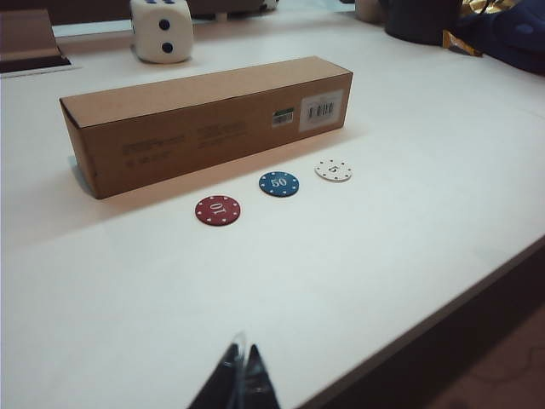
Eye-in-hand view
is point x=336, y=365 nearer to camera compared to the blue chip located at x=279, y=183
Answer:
Yes
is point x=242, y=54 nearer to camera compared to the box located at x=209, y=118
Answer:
No
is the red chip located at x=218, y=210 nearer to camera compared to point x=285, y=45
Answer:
Yes
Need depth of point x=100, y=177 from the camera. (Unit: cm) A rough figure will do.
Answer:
Approx. 32 centimeters
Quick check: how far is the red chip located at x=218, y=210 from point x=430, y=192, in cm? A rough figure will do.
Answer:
Approx. 21 centimeters
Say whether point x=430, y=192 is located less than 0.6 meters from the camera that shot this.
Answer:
Yes
